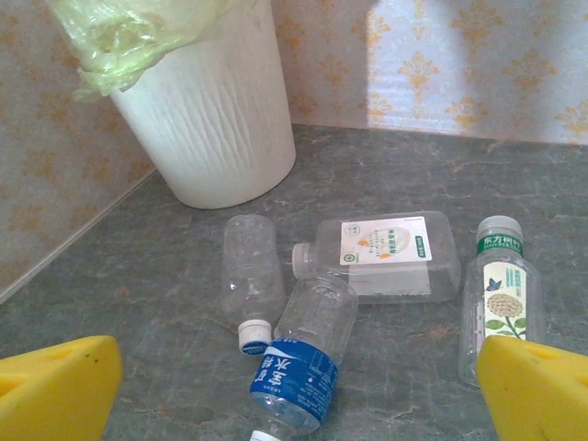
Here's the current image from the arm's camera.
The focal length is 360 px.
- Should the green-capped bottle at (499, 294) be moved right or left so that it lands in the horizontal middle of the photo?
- left
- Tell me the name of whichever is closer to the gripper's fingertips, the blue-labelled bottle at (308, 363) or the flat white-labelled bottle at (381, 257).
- the blue-labelled bottle
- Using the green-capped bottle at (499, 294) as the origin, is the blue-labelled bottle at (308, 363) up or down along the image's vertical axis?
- down
